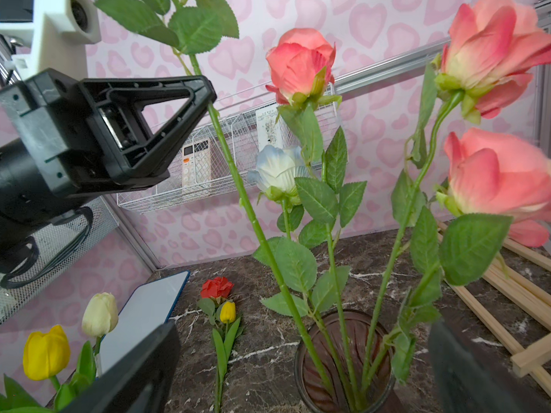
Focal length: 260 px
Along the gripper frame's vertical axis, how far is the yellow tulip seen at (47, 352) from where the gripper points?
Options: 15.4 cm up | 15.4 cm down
15.4 cm down
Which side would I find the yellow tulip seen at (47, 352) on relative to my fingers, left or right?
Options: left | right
left
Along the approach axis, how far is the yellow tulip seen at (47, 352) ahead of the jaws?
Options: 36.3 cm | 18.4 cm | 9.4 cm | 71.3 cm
9.4 cm
